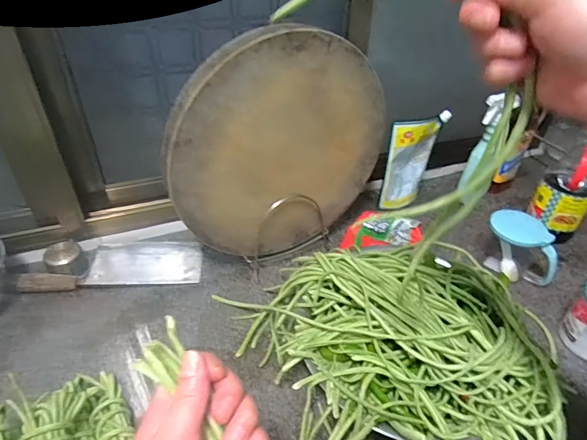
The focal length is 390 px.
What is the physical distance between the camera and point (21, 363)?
0.575 meters

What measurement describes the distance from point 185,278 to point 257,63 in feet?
1.313

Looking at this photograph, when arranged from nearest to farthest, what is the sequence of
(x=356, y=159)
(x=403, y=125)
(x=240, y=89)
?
1. (x=240, y=89)
2. (x=356, y=159)
3. (x=403, y=125)

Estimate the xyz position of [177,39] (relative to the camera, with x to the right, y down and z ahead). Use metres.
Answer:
(-0.192, -0.299, 0.652)

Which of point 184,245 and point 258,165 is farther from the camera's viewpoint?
point 184,245

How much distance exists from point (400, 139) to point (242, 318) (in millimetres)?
460

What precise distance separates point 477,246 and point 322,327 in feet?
1.587

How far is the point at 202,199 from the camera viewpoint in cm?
59.6

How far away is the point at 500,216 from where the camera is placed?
70.8 cm

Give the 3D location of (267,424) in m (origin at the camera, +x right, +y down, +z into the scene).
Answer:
(-0.034, 0.269, 0.518)

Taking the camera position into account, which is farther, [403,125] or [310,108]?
[403,125]

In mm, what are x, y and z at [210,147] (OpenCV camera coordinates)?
(-115, -101, 548)

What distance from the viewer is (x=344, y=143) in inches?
26.37

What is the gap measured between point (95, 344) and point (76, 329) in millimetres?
47

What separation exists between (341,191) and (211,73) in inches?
12.92

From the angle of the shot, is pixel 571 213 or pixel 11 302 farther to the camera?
pixel 571 213

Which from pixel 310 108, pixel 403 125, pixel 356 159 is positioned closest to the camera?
pixel 310 108

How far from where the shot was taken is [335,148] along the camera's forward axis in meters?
0.667

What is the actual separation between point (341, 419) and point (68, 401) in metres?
0.313

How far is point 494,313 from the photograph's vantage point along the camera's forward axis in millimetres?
549

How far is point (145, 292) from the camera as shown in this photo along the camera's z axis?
26.85 inches

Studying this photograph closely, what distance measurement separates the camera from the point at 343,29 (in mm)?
720

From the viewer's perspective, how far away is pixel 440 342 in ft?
1.565
